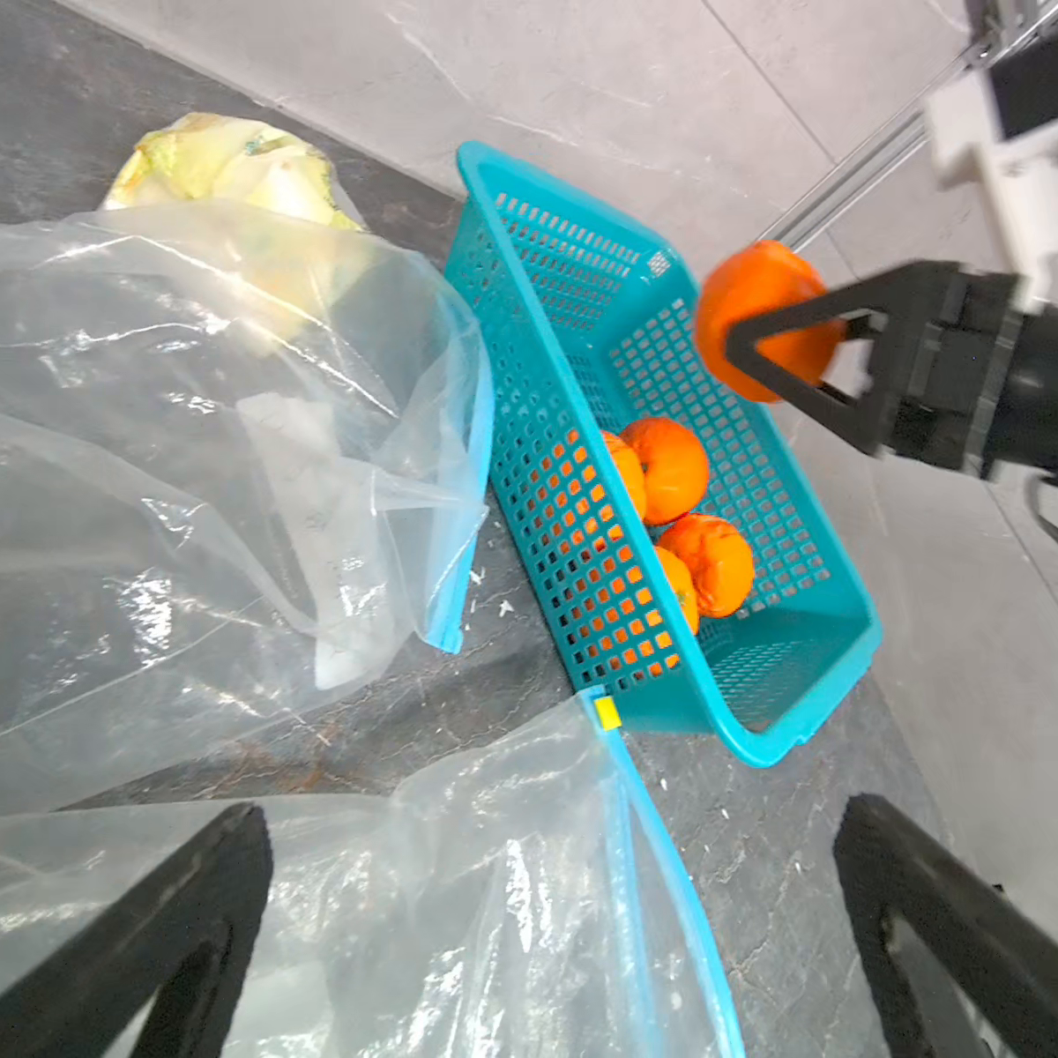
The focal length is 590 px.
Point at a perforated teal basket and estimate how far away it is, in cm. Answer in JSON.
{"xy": [571, 280], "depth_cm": 48.7}
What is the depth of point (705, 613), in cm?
42.1
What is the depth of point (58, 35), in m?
0.318
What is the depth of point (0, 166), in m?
0.263
